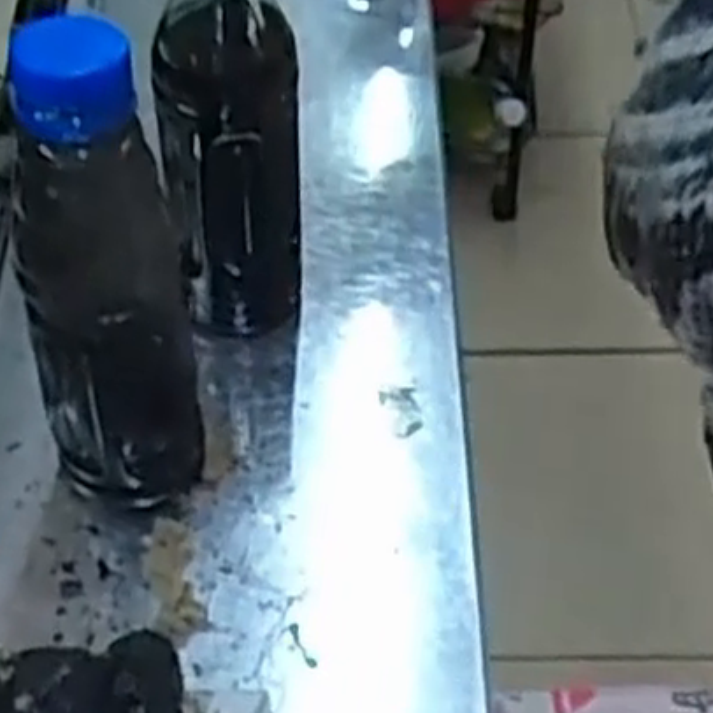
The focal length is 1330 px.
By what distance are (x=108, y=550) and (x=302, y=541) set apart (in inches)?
3.25

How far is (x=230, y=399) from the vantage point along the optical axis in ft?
2.02

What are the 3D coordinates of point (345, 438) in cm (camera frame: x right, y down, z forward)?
(-0.5, 3.7, 59.9)

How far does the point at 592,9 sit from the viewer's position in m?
1.50

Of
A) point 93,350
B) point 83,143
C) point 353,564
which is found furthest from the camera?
point 353,564

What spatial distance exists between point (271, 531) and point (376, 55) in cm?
35.6

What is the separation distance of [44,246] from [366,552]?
191mm

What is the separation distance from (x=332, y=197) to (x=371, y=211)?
22mm

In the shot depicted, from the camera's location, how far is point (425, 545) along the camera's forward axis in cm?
56.3

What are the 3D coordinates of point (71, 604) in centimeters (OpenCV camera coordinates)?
(-11.7, 10.2, 54.2)

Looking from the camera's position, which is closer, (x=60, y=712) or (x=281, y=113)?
(x=60, y=712)

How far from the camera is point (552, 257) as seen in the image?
169.8cm

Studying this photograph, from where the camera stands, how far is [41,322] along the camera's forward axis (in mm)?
495

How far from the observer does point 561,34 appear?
1.56 meters

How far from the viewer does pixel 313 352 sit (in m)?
0.63

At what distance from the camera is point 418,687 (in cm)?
52.2

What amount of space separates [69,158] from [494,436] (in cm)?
129.3

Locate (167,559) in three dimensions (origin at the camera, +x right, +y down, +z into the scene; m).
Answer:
(-0.080, 0.085, 0.558)

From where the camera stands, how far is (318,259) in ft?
2.19

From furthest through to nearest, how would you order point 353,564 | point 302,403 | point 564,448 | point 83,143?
1. point 564,448
2. point 302,403
3. point 353,564
4. point 83,143

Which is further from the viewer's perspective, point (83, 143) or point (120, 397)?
point (120, 397)

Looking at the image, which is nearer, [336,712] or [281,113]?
[336,712]

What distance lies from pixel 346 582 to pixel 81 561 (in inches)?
4.40
